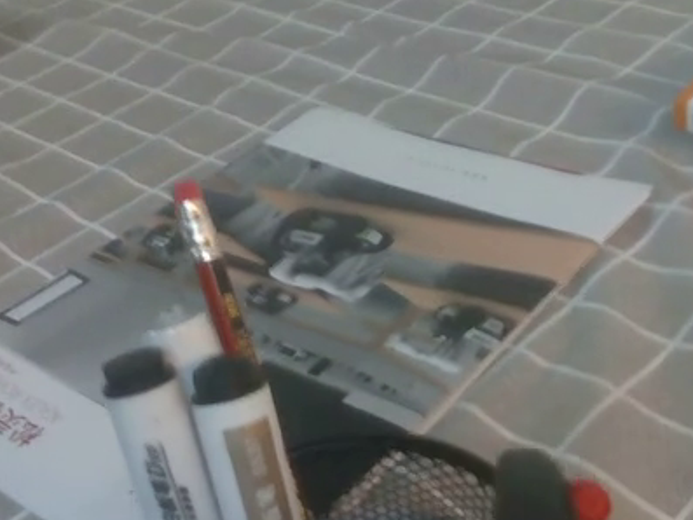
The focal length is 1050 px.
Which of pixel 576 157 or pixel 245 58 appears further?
pixel 245 58

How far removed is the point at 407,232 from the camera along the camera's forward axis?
490 millimetres

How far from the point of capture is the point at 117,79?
68.0 cm

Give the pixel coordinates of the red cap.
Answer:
(590, 508)

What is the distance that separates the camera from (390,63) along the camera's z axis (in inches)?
25.34

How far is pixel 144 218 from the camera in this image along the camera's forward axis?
1.756 ft

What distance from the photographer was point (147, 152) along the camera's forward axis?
59.5 cm

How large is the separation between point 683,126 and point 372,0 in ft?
0.934

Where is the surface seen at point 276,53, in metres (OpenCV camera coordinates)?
(-0.044, -0.130, 0.679)

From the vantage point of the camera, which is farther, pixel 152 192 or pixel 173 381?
pixel 152 192

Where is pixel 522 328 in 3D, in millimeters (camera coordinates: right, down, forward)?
(71, 28, 423)

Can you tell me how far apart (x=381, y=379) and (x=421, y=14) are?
357mm

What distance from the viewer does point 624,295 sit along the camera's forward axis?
43.2 centimetres

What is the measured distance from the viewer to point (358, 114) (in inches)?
23.42

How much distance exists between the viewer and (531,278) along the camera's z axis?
44.5 cm

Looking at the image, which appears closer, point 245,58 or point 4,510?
point 4,510

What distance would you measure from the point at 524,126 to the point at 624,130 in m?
0.051
